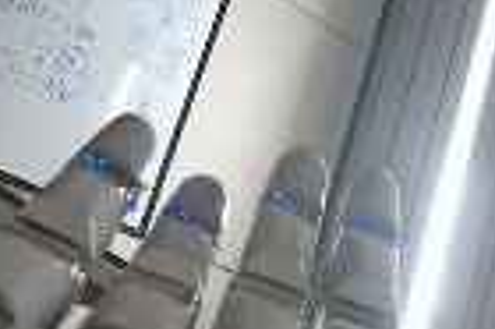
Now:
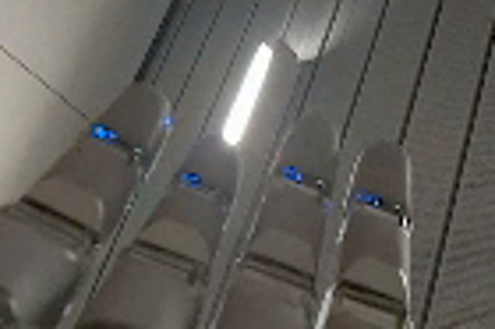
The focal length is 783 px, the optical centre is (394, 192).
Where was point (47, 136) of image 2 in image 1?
[320, 64]
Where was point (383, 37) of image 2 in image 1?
out of view
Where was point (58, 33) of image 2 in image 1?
out of view
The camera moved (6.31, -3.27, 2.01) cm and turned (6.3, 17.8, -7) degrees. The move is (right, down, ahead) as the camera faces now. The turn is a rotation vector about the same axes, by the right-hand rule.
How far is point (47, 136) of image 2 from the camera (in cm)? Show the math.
In image 1: (320, 64)
Lens distortion: small, but non-square pixels can throw off triangulation
Depth by eye ≈ 228.3 cm
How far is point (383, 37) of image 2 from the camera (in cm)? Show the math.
In image 1: out of view, so can't triangulate
Depth by eye ≈ 207.2 cm
